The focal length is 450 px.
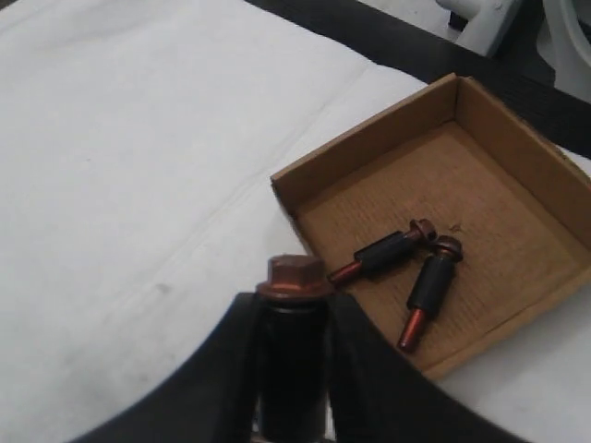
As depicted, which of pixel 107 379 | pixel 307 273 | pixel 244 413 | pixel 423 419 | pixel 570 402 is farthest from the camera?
pixel 107 379

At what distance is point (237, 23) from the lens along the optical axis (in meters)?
0.446

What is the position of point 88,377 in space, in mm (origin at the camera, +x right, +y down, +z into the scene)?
(-133, 113, 293)

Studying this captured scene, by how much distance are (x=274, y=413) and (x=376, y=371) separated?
3.7 cm

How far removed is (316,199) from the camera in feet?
1.083

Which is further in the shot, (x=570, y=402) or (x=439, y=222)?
(x=439, y=222)

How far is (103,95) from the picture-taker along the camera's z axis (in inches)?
16.67

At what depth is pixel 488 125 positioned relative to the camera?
12.53 inches

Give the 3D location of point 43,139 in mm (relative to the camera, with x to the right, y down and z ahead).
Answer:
(-224, -55, 406)

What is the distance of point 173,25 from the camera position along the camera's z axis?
1.505 ft

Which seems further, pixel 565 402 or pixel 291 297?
pixel 565 402

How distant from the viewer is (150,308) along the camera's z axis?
31.0 centimetres

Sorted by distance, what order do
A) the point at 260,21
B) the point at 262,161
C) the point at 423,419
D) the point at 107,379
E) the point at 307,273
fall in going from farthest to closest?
the point at 260,21 → the point at 262,161 → the point at 107,379 → the point at 307,273 → the point at 423,419

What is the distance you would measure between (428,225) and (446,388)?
9.7 centimetres

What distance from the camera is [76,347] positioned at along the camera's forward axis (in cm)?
30.5

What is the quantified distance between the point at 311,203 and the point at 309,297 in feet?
0.739

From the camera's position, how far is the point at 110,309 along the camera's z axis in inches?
12.38

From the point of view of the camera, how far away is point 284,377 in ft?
0.344

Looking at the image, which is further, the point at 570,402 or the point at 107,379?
the point at 107,379

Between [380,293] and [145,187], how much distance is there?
0.662 ft

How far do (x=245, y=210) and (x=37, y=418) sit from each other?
0.187m

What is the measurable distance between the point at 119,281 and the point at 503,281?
0.848ft

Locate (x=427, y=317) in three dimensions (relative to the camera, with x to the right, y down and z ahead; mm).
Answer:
(79, 70, 273)
